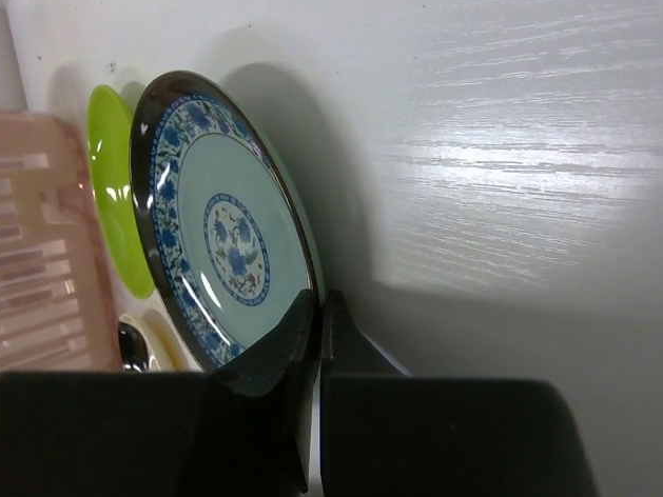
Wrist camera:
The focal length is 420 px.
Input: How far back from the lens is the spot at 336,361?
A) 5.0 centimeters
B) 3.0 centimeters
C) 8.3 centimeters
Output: C
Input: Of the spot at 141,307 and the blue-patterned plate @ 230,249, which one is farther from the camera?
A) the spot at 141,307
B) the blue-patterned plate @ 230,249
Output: A
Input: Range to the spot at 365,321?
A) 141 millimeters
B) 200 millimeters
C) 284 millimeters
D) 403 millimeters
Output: A
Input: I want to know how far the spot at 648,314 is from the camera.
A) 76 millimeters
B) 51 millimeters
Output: A
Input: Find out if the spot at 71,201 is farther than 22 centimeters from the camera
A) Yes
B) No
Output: A
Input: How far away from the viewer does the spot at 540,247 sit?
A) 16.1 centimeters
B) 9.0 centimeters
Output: B
